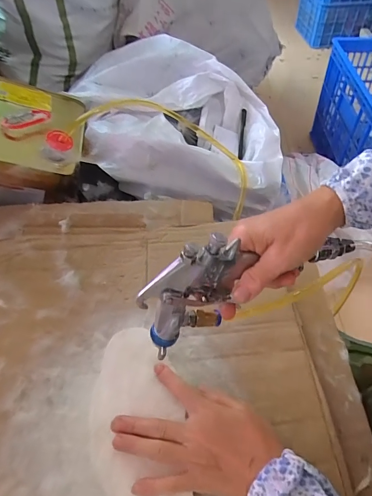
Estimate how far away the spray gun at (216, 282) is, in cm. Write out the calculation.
Edges: (158, 353), (354, 241)
True span ~ 20.8 cm
Span in pixels = sqrt((354 - 158)**2 + (353 - 241)**2) = 226 px
Focal length ~ 350 px
Depth = focal length * true span / span in pixels = 350 * 20.8 / 226 = 32.2 cm
